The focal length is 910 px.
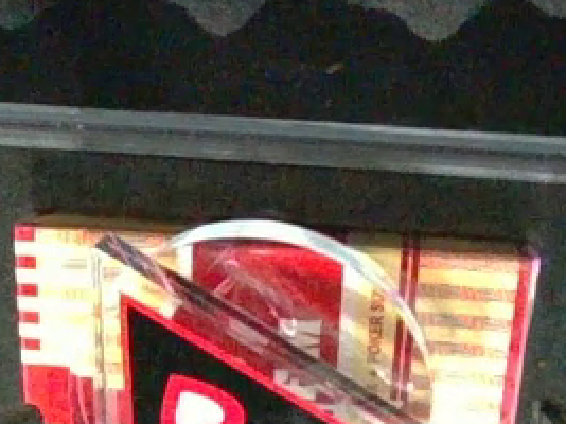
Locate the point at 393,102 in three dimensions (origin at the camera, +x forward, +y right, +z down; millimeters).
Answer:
(148, 18, -17)

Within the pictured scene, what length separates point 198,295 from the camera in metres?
0.146

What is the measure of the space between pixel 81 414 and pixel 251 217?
4.8 centimetres

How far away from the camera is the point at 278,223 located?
154 mm

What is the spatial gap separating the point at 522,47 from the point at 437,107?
0.051 ft

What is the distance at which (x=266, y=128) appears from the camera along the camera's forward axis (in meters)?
0.155

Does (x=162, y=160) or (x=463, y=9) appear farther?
(x=162, y=160)

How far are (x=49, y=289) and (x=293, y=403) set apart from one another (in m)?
0.050

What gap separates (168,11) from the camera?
5.83 inches

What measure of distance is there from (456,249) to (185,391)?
5.2 cm

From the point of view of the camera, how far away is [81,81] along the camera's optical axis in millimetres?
153

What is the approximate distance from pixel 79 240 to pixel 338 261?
0.045 m

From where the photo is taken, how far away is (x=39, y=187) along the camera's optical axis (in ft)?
0.550

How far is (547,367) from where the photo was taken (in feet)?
0.533

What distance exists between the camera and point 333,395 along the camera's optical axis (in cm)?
14.3

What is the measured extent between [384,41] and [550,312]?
0.056 m

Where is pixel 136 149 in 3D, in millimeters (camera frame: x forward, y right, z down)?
(163, -26, -11)

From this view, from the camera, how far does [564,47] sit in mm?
143

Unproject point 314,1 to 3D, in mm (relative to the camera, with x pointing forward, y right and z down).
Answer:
(145, 5, -32)
